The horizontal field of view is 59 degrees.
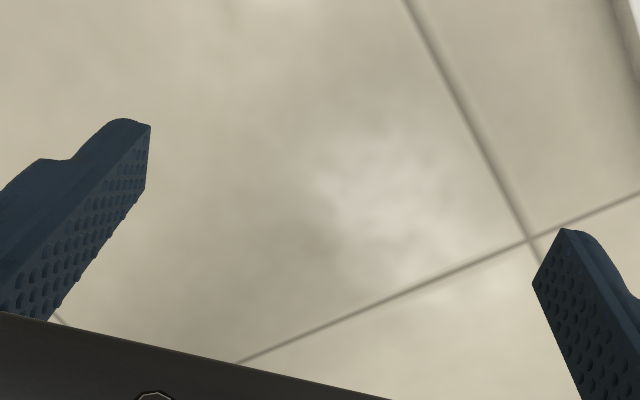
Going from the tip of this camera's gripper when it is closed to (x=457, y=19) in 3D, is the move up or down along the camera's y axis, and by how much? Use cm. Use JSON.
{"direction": "up", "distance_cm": 12.6}

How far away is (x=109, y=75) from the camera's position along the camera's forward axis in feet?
1.38

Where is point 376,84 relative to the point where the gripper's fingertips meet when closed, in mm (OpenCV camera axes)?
(33, -86, 257)

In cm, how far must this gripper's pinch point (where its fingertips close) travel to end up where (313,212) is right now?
31.3

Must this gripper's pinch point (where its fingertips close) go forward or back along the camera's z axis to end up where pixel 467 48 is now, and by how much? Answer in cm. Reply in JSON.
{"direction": "forward", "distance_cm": 24.1}

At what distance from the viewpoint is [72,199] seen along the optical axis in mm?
108

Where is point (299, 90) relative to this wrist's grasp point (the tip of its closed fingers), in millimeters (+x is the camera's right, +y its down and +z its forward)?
(-24, -83, 263)

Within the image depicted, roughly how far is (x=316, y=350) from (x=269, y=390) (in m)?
0.49

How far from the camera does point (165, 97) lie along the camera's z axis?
0.43 m

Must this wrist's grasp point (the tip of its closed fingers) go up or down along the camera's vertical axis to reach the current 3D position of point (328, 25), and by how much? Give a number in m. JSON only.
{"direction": "up", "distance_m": 0.124}

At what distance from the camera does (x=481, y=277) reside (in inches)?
19.05

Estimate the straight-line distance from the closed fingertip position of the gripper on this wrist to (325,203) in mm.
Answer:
308

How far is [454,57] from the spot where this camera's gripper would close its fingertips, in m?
0.28

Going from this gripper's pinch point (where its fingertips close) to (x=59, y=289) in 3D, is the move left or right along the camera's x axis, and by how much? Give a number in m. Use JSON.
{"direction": "left", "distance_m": 0.058}

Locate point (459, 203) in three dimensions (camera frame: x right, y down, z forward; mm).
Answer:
(112, 3, 451)

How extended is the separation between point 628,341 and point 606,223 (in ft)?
1.24

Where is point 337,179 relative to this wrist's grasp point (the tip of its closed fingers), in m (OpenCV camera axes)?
(0.006, -0.018, 0.296)

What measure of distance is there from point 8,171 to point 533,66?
0.42 metres

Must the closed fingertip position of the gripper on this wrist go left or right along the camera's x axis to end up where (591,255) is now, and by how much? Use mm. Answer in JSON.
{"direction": "right", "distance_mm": 59}

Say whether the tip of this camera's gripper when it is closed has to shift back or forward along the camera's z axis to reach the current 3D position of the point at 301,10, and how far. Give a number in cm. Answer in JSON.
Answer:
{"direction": "forward", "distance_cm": 23.6}
